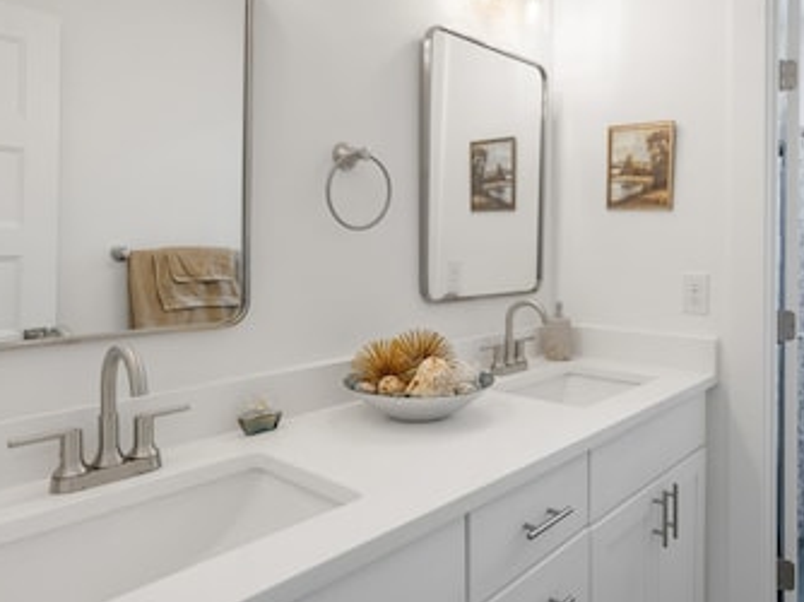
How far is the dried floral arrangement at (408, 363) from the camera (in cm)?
141.7
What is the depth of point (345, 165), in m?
1.543
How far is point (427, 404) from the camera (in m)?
1.329
